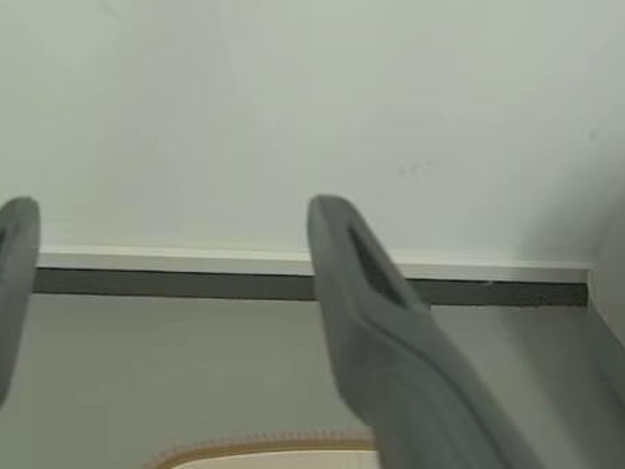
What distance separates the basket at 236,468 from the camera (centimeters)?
48.8 cm
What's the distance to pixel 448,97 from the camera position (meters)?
0.734 m
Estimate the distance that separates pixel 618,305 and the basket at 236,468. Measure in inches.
17.7 in
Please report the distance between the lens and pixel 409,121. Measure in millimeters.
737 mm
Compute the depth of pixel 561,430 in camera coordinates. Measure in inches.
30.5 in
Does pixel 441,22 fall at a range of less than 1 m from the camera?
Yes
